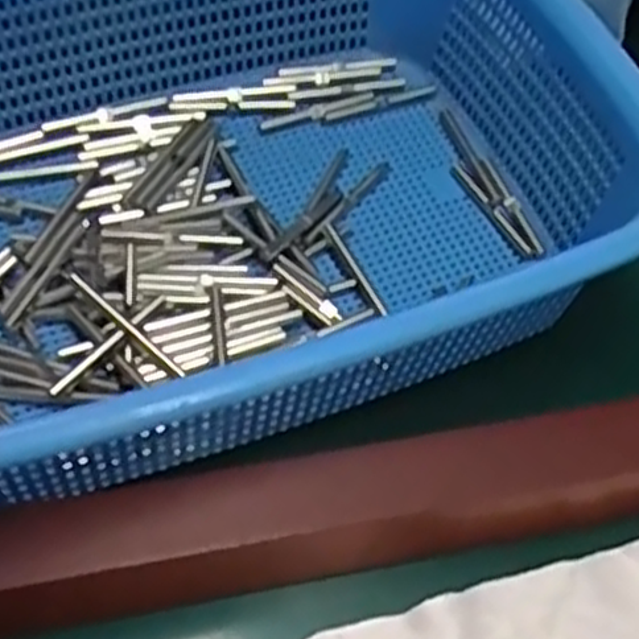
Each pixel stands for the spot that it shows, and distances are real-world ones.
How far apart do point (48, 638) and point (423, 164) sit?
243mm

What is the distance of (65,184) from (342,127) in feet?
0.39

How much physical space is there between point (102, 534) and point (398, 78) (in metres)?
0.26

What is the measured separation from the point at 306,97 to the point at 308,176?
1.68 inches

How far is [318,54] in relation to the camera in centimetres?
42.7

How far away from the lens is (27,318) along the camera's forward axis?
33.3 centimetres

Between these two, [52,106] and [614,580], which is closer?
[614,580]

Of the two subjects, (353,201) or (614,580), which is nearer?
(614,580)

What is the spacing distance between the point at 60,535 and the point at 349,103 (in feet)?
0.79

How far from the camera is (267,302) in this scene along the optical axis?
33.7cm

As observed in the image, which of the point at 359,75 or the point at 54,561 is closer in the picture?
the point at 54,561

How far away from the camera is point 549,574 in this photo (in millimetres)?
292

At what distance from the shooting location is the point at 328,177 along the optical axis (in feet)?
1.28

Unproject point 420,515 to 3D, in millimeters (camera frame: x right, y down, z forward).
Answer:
(32, 62, 278)

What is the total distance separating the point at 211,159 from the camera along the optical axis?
15.08 inches

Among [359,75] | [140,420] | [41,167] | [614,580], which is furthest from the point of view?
[359,75]

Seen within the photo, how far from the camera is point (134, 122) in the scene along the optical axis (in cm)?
39.7

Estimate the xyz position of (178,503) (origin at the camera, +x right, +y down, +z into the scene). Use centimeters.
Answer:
(-4.2, 5.5, 26.1)

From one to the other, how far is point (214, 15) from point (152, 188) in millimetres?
79

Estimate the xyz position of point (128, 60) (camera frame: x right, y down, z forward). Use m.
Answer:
(-0.078, -0.103, 0.395)

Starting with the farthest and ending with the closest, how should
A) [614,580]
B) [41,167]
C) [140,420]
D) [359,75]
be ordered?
[359,75]
[41,167]
[614,580]
[140,420]

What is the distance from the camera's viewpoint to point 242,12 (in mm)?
402

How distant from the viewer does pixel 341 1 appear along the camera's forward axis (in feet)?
1.36
